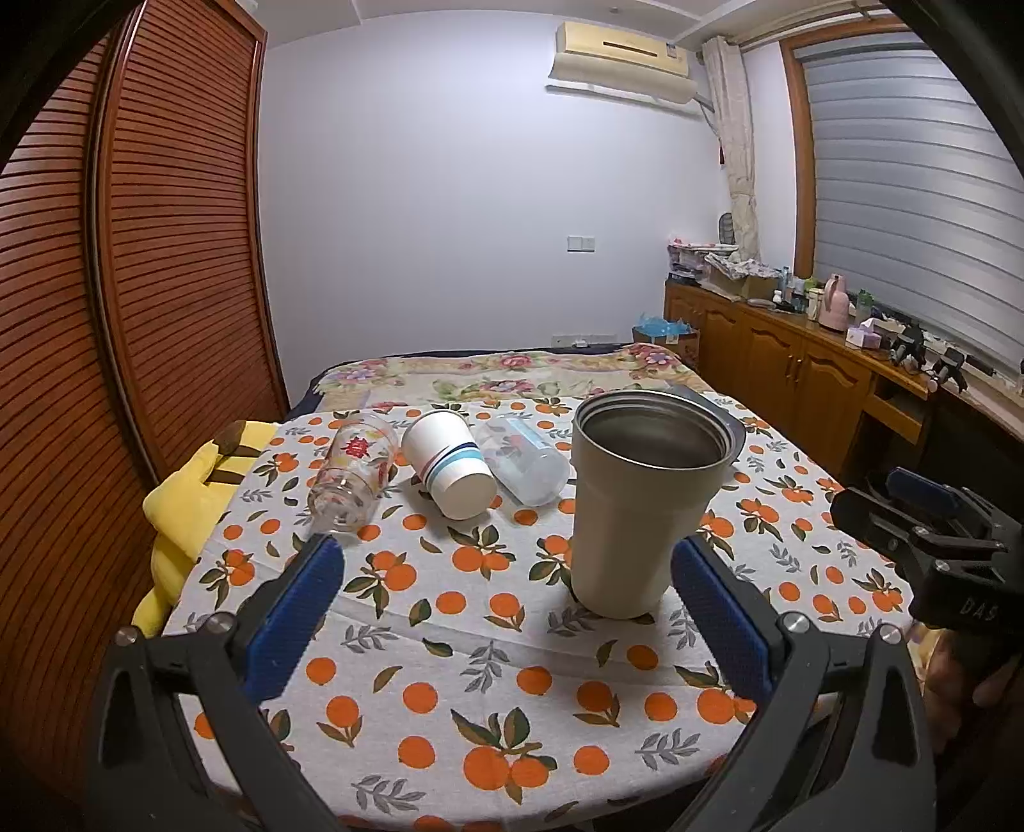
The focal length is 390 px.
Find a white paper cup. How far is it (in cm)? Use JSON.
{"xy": [448, 472], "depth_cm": 30.9}
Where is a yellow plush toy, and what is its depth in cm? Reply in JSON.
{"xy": [186, 500], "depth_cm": 41.7}
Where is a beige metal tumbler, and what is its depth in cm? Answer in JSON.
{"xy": [640, 506], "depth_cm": 17.7}
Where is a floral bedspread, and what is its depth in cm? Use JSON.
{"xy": [512, 372], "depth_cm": 138.5}
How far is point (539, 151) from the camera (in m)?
1.828
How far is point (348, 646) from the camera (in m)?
0.210
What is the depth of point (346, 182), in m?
1.737
